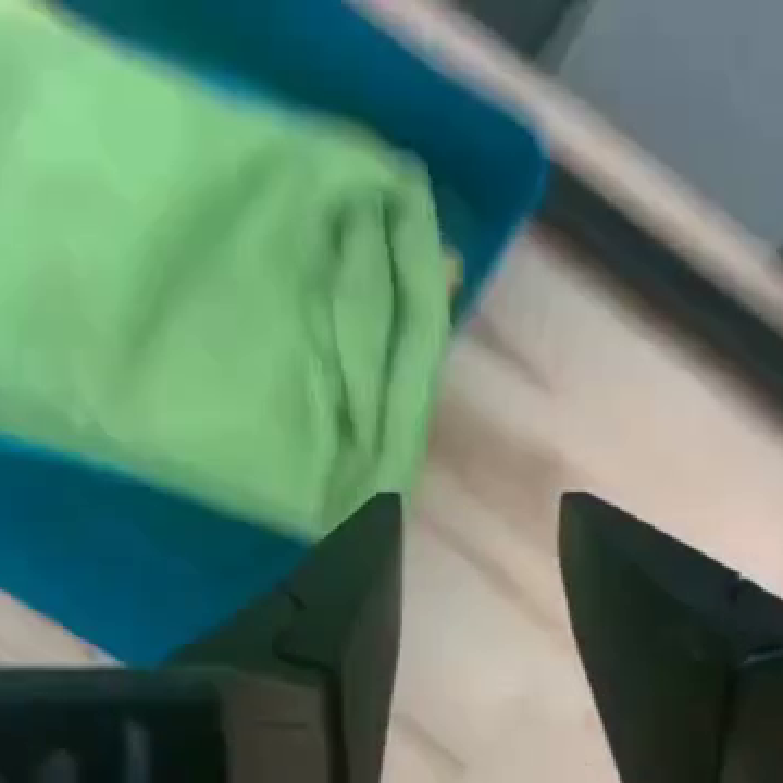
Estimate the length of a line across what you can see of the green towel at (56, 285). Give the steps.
Physical size ~ 11.9 cm
Edge pixels: (7, 434), (134, 54)
Size in pixels = sqrt((134 - 7)**2 + (434 - 54)**2) = 401 px
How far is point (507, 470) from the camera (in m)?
0.265
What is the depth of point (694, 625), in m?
0.066
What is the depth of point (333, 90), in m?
0.237
